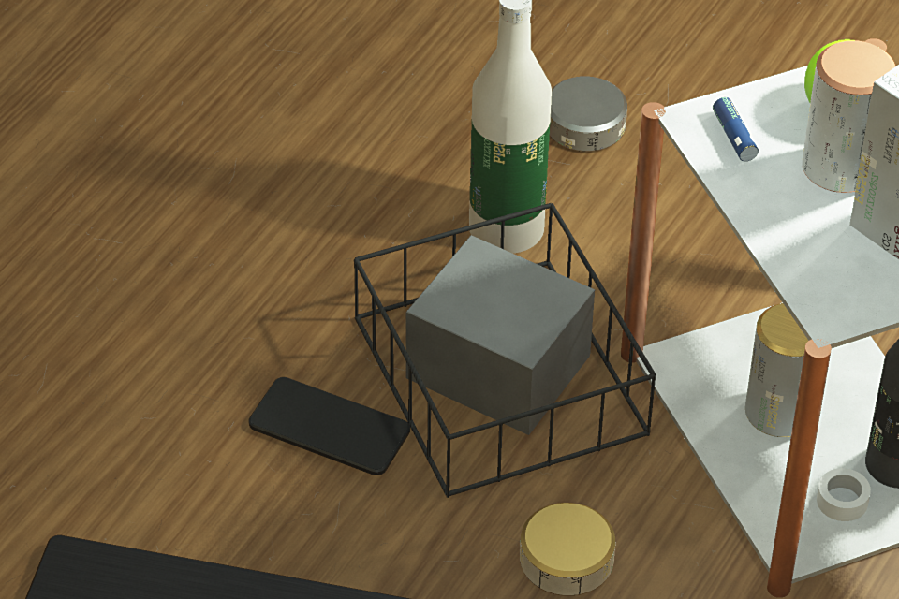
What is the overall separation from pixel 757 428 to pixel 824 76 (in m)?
0.43

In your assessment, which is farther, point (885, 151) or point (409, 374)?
point (409, 374)

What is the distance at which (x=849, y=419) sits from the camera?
8.544ft

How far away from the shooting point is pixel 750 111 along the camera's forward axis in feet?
7.97

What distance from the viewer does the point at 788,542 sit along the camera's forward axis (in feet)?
7.91

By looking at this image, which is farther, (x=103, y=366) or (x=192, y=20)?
(x=192, y=20)

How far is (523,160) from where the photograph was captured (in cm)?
266.3

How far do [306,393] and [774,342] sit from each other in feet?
1.47

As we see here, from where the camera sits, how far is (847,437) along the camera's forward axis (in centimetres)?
258.9

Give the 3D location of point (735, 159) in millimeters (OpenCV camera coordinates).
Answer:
(247, -121, 2389)

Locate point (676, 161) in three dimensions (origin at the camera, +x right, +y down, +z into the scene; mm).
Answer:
(234, -142, 2849)

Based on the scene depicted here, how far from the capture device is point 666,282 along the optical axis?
273.2cm

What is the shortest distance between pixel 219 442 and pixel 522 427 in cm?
28.3

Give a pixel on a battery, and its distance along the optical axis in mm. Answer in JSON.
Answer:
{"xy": [735, 129], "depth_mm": 2389}

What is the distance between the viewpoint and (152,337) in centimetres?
267.3

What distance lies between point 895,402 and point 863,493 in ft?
0.33

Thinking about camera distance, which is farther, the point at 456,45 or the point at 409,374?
the point at 456,45

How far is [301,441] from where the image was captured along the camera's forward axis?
257.5 centimetres
